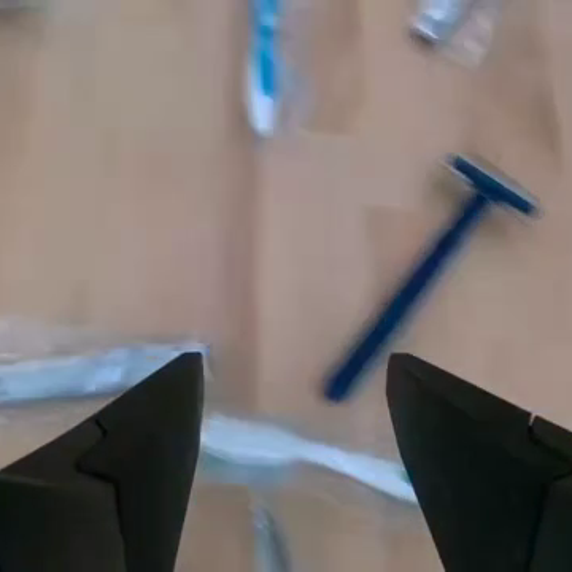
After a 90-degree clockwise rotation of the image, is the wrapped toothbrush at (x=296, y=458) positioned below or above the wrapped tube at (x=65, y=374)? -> Below
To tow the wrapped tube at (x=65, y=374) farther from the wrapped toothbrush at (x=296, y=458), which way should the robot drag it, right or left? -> Left
